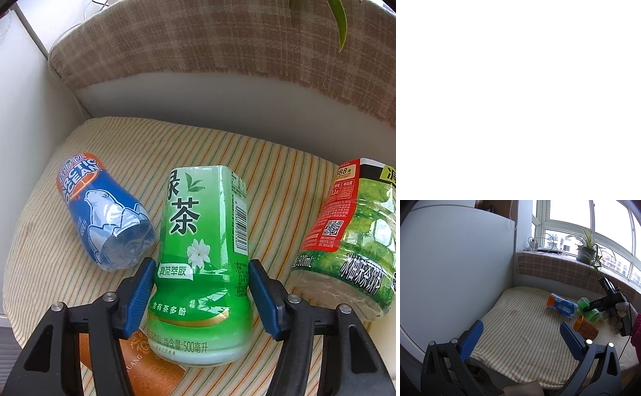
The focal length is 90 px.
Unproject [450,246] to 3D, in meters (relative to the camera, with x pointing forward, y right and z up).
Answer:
(0.165, -0.186, 0.130)

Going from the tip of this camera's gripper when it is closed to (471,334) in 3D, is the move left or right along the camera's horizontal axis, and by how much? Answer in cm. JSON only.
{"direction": "left", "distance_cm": 4.9}

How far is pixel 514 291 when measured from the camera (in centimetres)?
48.5

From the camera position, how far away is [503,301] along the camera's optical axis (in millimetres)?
408

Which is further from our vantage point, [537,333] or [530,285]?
[530,285]

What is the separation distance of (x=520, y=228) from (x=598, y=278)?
55.7 centimetres

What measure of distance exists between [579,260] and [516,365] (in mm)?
660

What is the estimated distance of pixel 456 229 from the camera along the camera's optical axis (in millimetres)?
156

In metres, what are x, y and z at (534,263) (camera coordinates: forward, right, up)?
(0.503, 0.076, 0.184)

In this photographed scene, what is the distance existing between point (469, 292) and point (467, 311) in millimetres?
69

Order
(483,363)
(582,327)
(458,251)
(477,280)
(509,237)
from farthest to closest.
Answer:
1. (509,237)
2. (477,280)
3. (582,327)
4. (458,251)
5. (483,363)

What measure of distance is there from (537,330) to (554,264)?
36.0cm

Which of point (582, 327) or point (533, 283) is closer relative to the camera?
point (582, 327)

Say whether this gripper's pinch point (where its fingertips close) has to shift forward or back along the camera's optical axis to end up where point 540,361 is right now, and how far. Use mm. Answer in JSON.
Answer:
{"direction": "forward", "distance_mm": 56}

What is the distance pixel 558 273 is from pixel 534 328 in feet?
1.121

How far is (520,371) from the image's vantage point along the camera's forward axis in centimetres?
16.4

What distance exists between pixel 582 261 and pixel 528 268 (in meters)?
0.373

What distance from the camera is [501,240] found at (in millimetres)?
373

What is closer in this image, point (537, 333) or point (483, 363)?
point (483, 363)

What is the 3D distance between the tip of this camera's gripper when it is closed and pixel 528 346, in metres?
0.144

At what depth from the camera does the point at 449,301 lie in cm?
21.4

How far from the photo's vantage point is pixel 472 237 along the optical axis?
0.740 ft

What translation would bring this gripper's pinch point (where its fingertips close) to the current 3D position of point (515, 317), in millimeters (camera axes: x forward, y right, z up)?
(192, -19, -42)

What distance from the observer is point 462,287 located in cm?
25.4

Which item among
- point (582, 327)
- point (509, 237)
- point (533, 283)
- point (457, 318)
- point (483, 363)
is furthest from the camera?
point (533, 283)

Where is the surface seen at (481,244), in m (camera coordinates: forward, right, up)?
(0.274, -0.139, 0.181)

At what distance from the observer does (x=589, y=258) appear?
14.19 inches
